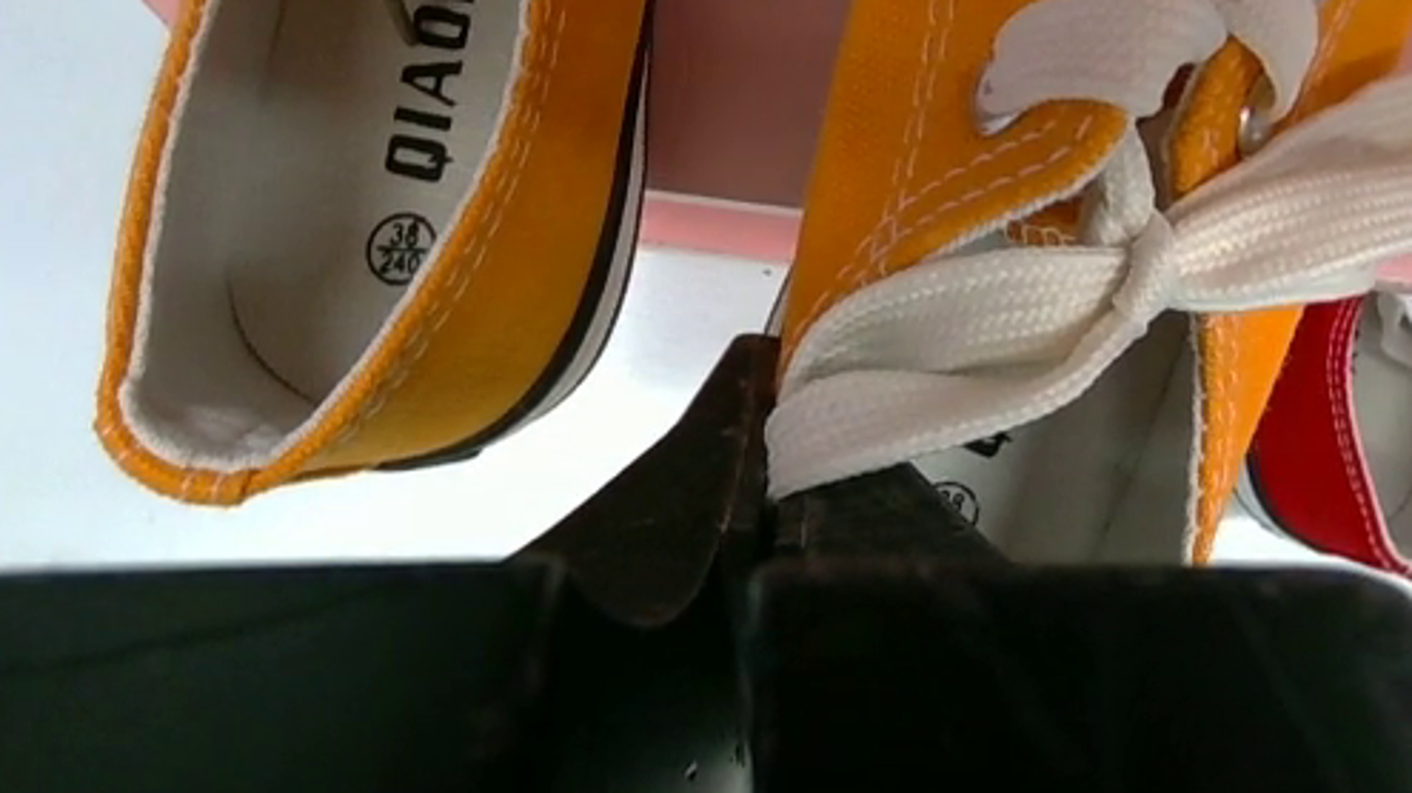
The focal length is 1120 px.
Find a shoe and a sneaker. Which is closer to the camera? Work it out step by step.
Shoe: at (380, 206), depth ≈ 16.8 cm
Sneaker: at (994, 261), depth ≈ 10.3 cm
Depths: 10.3 < 16.8
Answer: sneaker
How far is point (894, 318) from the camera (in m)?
0.104
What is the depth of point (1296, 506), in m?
0.315
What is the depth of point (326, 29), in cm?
15.4
